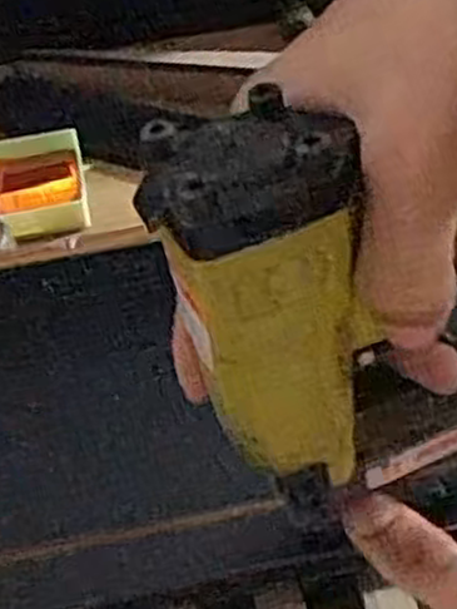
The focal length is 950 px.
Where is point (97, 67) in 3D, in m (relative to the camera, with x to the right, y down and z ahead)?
(-0.078, -0.141, 0.572)

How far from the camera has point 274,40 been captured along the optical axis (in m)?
0.63

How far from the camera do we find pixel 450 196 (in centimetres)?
21.0

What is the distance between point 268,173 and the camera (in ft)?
0.69

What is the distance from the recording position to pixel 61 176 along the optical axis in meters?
0.52

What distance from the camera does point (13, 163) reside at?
0.53 meters

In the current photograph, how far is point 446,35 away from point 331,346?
0.08m

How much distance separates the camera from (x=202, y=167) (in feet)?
0.70

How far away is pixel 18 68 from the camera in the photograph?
1.906ft

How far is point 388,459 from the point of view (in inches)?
11.42

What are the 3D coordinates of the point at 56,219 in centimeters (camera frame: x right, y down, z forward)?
(-8.9, -4.3, 49.3)

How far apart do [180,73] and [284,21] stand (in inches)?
3.92

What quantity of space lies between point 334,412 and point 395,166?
78mm

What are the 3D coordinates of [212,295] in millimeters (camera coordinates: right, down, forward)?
(-4, -2, 218)

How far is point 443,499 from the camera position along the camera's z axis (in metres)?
0.33
